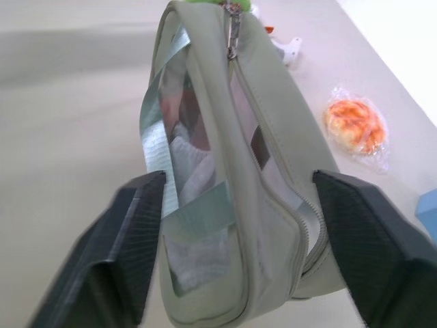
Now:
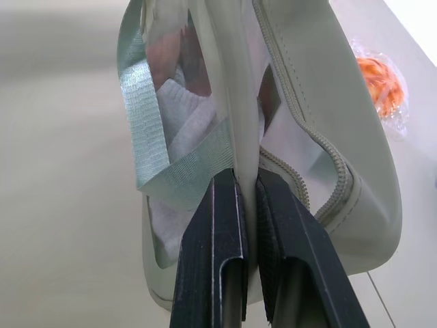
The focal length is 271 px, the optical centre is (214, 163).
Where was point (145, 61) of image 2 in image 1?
[160, 125]
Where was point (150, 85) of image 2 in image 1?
[164, 142]
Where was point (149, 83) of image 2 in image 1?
[164, 140]
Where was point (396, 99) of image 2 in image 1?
[377, 138]
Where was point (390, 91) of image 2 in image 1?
[371, 131]
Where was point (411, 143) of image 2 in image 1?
[393, 176]
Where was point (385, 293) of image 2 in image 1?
hidden
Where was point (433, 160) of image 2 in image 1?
[413, 192]
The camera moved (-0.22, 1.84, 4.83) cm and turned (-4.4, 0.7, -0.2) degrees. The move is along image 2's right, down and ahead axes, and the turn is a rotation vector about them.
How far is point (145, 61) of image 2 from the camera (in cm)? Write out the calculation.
Match in image 1: (160, 125)
Lens distortion: small
With the camera's turn undone = (160, 125) rotated by (4.4, -0.7, 0.2) degrees = (156, 103)
Parallax in y = 103 - 61 = 42 px
Pixels from centre = 103 - 163 = -60 px
Depth = (focal length × move down - pixels from centre × move ahead) / parallax = (271 × 1.84 - (-60) × 4.83) / 42 = (498.64 - (-289.8)) / 42 = 788.44 / 42 = 18.8 cm
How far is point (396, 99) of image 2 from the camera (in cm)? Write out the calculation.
Match in image 1: (377, 138)
Lens distortion: small
With the camera's turn undone = (377, 138) rotated by (4.4, -0.7, 0.2) degrees = (374, 118)
Parallax in x = 374 - 396 = -22 px
Pixels from centre = 374 - 214 = 160 px
Depth = (focal length × move right - pixels from centre × move ahead) / parallax = (271 × (-0.22) - 160 × 4.83) / (-22) = (-59.62 - 772.8) / (-22) = -832.42 / (-22) = 37.8 cm
